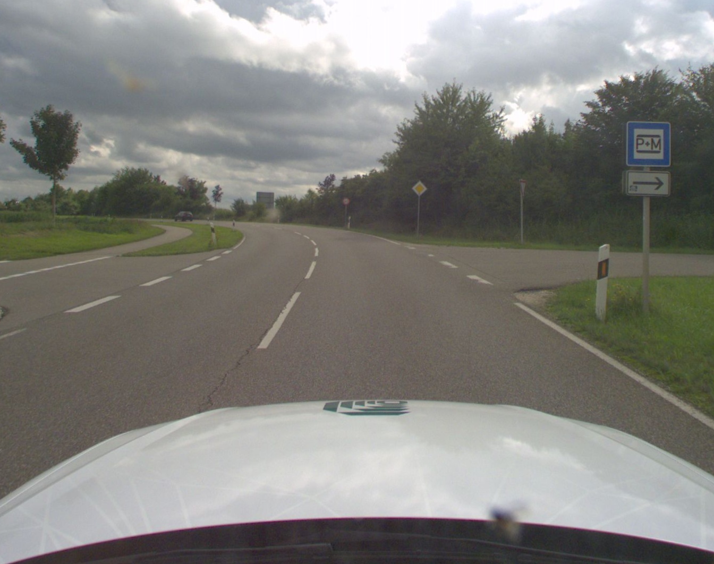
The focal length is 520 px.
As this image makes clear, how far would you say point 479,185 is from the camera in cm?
2823

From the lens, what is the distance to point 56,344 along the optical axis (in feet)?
20.7

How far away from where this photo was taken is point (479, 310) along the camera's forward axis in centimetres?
773

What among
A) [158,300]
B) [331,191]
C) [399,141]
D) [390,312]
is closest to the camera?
[390,312]

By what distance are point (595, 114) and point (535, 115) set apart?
339cm

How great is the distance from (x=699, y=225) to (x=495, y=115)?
14599 mm

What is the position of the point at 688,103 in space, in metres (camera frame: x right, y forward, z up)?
(14.45, 21.43, 7.64)

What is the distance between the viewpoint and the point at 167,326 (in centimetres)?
702

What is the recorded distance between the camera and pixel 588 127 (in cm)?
2629

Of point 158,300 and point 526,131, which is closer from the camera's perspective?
point 158,300

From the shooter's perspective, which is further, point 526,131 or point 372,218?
point 372,218

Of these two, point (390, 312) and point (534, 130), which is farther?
point (534, 130)

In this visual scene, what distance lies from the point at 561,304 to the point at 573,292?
2.60ft

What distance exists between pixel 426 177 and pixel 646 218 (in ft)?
40.6

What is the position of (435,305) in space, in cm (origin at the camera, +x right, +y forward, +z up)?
(124, 817, -33)

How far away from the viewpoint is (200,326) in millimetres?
6967

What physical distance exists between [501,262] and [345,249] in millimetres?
7391

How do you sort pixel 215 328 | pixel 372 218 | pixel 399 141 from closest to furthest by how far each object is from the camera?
pixel 215 328
pixel 399 141
pixel 372 218

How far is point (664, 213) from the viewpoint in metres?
22.3

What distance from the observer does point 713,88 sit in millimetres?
20803

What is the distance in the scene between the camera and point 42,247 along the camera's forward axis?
21884mm

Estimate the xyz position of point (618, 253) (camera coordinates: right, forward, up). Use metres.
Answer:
(8.93, 17.54, 1.01)

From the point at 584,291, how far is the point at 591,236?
15.1 m
